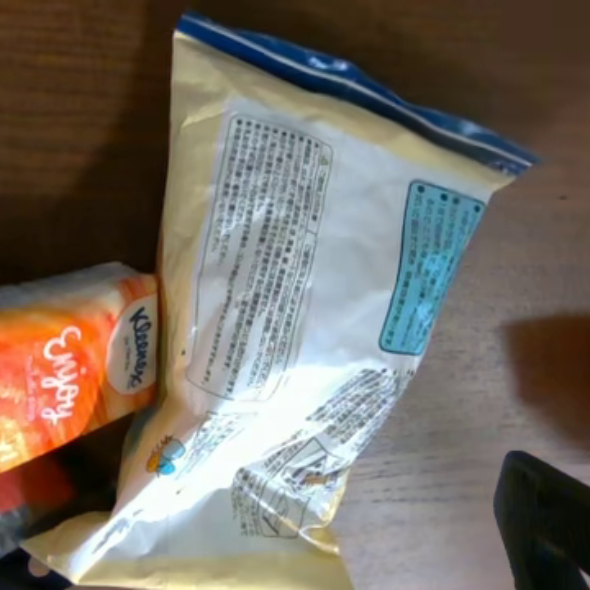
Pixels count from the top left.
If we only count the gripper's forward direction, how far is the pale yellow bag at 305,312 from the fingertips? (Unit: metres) Roughly 0.075 m ahead of the tips.
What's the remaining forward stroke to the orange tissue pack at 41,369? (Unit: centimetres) That'd be 6.0 cm.
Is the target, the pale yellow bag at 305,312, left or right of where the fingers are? Right, that's it.
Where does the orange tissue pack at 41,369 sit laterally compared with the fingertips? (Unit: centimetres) Close to 5.7 cm left.
